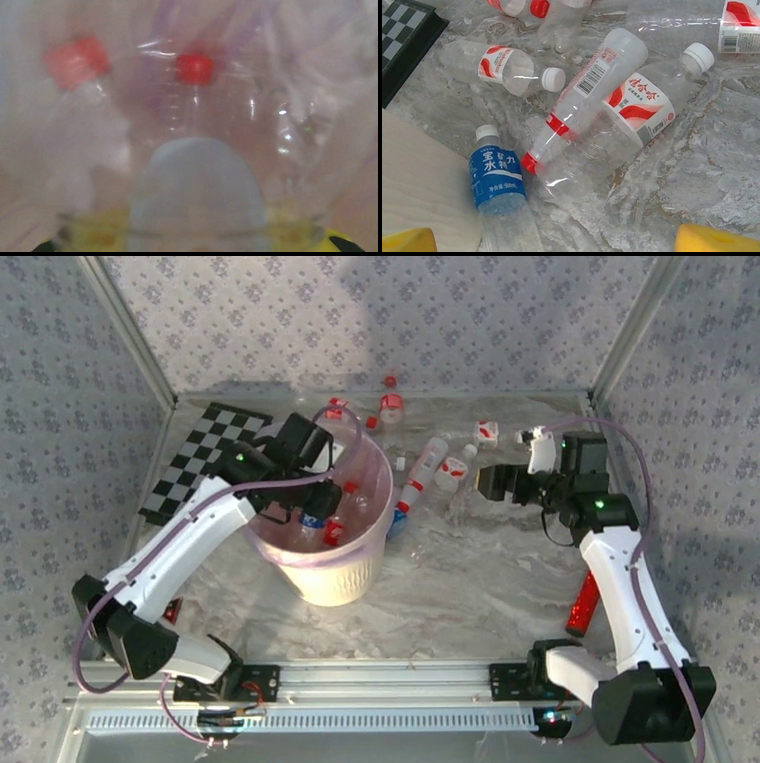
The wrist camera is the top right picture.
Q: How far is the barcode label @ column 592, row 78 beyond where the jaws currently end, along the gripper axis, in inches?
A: 10.4 inches.
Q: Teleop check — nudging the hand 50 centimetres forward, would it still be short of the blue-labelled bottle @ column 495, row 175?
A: No.
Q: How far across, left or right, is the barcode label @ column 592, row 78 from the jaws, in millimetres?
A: 46 millimetres right.
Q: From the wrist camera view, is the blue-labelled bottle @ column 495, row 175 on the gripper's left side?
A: Yes.
